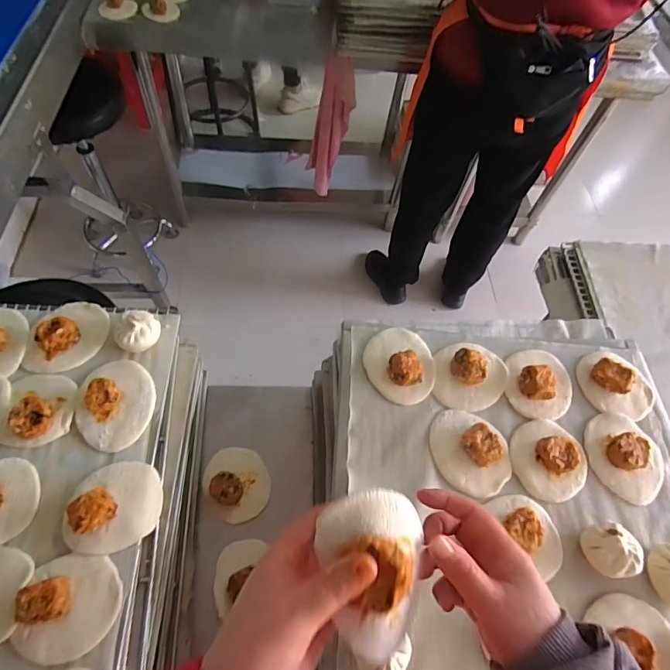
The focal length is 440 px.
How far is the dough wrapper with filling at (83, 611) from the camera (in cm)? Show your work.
Endpoints: (16, 624), (114, 624)
True span ≈ 9.2 cm
Apparent span = 114 − 16 = 98 px
Depth = focal length × true span / apparent span = 440 × 9.2 / 98 = 41.3 cm
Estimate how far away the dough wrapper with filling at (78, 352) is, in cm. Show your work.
Endpoints: (30, 336), (107, 336)
True span ≈ 9.7 cm
Apparent span = 107 − 30 = 77 px
Depth = focal length × true span / apparent span = 440 × 9.7 / 77 = 55.4 cm
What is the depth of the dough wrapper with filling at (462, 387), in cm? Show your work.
Endpoints: (435, 379), (508, 379)
True span ≈ 9.0 cm
Apparent span = 508 − 435 = 73 px
Depth = focal length × true span / apparent span = 440 × 9.0 / 73 = 54.2 cm
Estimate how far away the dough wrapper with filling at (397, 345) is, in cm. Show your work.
Endpoints: (398, 327), (398, 405)
True span ≈ 9.6 cm
Apparent span = 405 − 327 = 78 px
Depth = focal length × true span / apparent span = 440 × 9.6 / 78 = 54.2 cm
